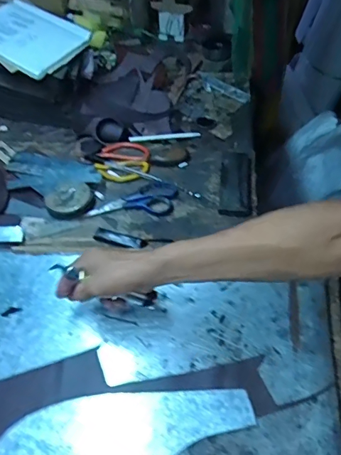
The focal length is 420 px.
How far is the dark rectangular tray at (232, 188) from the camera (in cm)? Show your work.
Edge pixels: (237, 152), (235, 216)
True size across the view ≈ 11.8 cm
Size in the image = √((237 − 235)² + (216 − 152)²) = 64 px
Depth = focal length × true size / size in the image = 420 × 11.8 / 64 = 77.4 cm
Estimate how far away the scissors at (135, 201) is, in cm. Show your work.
Edge pixels: (89, 211), (173, 210)
True size across the view ≈ 14.7 cm
Size in the image = √((173 − 89)² + (211 − 210)²) = 84 px
Depth = focal length × true size / size in the image = 420 × 14.7 / 84 = 73.5 cm
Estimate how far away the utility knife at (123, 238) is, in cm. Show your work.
Edge pixels: (94, 232), (146, 245)
True size across the view ≈ 8.8 cm
Size in the image = √((146 − 94)² + (245 − 232)²) = 54 px
Depth = focal length × true size / size in the image = 420 × 8.8 / 54 = 68.4 cm
